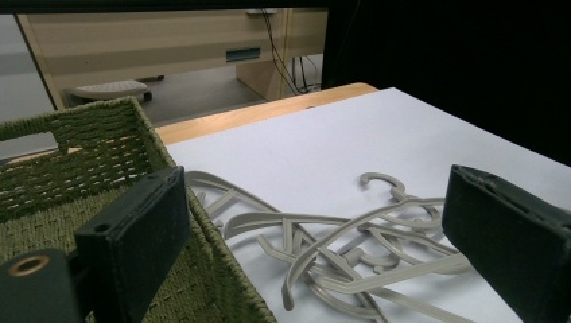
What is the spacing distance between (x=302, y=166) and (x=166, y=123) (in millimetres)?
1366

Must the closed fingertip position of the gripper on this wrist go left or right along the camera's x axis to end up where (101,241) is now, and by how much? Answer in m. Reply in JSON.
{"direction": "left", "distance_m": 0.046}

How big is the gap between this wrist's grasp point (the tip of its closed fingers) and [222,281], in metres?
0.136

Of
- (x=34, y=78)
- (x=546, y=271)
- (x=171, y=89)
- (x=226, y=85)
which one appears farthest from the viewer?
(x=226, y=85)

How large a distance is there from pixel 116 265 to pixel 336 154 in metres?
0.449

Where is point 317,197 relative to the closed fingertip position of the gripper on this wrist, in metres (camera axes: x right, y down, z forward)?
(0.034, 0.043, 0.287)

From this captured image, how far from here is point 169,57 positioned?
1.378 meters

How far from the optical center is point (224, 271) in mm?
185

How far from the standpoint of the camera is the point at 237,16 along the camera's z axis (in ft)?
4.775

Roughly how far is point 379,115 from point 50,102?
1270mm

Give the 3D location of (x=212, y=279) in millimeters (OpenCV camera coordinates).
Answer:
(-59, 97, 237)

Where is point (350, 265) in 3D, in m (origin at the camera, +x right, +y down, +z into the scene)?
(0.071, 0.112, 0.310)

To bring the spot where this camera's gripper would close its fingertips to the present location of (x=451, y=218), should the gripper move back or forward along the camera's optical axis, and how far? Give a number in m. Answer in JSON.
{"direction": "back", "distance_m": 0.024}

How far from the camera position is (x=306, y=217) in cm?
33.9

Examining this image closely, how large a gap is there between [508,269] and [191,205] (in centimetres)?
18.6

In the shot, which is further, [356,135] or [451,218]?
[356,135]

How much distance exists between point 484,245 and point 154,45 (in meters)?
1.497

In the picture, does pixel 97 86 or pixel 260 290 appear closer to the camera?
pixel 260 290

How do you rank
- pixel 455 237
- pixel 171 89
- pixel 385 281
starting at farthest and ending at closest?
pixel 171 89 > pixel 385 281 > pixel 455 237

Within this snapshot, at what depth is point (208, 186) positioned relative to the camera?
1.271 ft

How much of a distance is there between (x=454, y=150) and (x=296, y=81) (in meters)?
1.590

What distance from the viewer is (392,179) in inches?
17.39

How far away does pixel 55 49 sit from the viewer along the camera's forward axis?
112.2 cm

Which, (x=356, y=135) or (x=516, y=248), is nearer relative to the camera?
(x=516, y=248)

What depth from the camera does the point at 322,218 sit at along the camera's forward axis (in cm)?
34.5

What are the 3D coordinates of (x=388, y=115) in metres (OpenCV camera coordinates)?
(0.225, -0.099, 0.629)

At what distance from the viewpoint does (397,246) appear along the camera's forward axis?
0.339 meters
